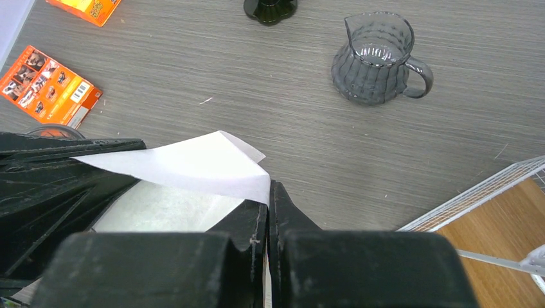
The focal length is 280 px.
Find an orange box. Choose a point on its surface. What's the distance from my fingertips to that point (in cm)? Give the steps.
Where the fingertips would meet: at (268, 186), depth ~ 14.9 cm
Orange box: at (42, 86), depth ~ 47.9 cm
Ahead = object depth - fingertip depth = 47.9 - 14.9 = 33.0 cm
Right of the fingertips ~ -40.0 cm
Down from the fingertips ~ -13.5 cm
Straight-line distance = sqrt(ahead**2 + right**2 + down**2) = sqrt(33.0**2 + (-40.0)**2 + (-13.5)**2) = 53.6 cm
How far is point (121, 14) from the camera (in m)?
0.52
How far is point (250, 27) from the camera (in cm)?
47.6
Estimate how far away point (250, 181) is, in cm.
13.4
